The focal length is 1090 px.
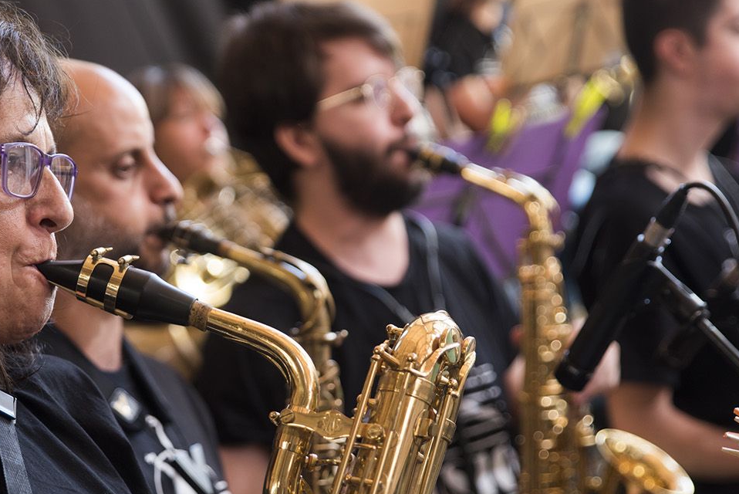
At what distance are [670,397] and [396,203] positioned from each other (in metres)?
0.95

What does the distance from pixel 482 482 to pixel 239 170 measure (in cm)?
245

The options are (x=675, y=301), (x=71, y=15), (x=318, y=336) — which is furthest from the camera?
(x=71, y=15)

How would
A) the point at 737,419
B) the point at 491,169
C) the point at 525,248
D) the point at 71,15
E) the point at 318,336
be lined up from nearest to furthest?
1. the point at 737,419
2. the point at 318,336
3. the point at 525,248
4. the point at 491,169
5. the point at 71,15

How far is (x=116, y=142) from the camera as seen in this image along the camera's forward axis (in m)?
2.39

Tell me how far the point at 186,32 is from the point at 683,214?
392cm

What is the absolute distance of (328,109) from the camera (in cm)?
313

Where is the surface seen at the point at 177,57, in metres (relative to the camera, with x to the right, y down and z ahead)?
(-1.10, -1.08, 6.20)

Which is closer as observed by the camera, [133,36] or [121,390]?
[121,390]

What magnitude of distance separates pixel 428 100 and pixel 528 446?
2.80 metres

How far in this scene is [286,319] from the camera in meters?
2.64

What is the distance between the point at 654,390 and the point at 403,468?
1408 millimetres

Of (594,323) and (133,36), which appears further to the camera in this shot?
(133,36)

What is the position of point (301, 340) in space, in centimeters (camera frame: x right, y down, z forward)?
(-16, 22, 256)

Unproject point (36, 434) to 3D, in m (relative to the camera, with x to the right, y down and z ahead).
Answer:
(-0.53, 0.30, 1.71)

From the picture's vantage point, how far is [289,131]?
3.19 m

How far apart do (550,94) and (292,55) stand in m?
2.95

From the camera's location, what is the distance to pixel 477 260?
3.18 metres

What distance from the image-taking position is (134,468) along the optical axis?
6.08ft

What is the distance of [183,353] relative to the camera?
425 centimetres

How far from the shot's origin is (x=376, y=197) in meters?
3.01

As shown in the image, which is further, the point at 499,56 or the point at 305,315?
the point at 499,56

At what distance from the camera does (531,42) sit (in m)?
4.80
